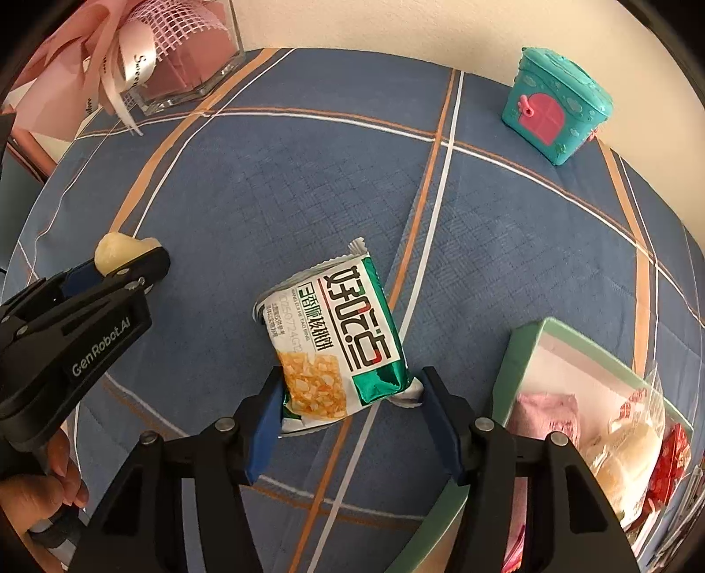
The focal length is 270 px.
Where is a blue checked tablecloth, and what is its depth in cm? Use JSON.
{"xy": [287, 185], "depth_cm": 15.2}
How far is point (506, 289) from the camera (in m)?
0.133
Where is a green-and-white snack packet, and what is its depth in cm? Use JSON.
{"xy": [338, 344], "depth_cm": 10.4}
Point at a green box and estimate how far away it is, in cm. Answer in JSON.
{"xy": [514, 352], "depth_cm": 11.3}
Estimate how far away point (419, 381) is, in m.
0.111
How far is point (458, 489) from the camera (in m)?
0.093
